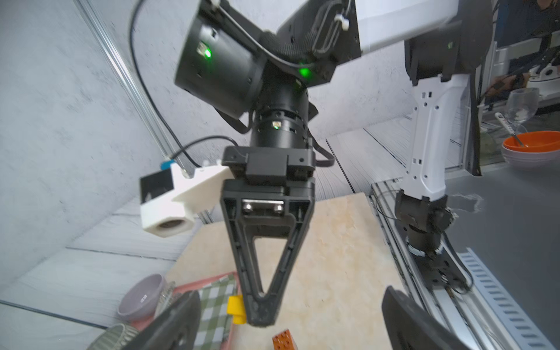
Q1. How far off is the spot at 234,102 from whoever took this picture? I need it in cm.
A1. 16.6 centimetres

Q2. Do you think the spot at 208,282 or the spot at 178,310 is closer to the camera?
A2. the spot at 178,310

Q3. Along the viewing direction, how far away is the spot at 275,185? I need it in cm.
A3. 13.4 centimetres

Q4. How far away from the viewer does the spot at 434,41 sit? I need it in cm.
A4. 28.0 centimetres

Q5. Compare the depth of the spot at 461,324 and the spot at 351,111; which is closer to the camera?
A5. the spot at 461,324

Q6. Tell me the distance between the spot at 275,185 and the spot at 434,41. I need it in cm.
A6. 32.7 centimetres

